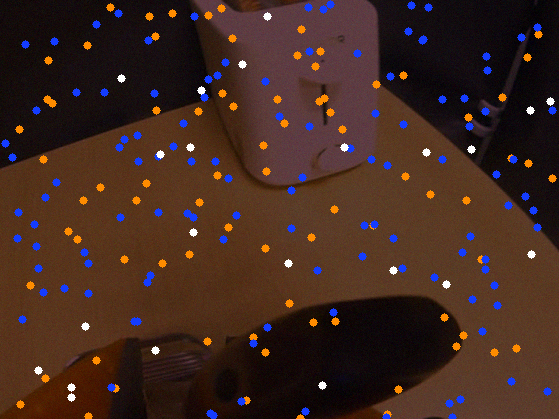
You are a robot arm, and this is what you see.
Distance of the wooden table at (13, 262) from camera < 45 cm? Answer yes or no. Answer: yes
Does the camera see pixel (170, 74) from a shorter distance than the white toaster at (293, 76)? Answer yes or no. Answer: no
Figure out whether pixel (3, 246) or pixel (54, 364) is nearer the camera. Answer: pixel (54, 364)
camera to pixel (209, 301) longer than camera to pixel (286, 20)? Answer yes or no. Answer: yes
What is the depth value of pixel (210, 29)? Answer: 30.0 cm
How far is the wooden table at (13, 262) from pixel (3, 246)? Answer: 3.1 cm
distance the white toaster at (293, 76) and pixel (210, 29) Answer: 9.6 cm
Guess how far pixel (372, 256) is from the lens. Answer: 31.6 cm
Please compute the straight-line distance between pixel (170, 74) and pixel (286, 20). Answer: 21.2 cm
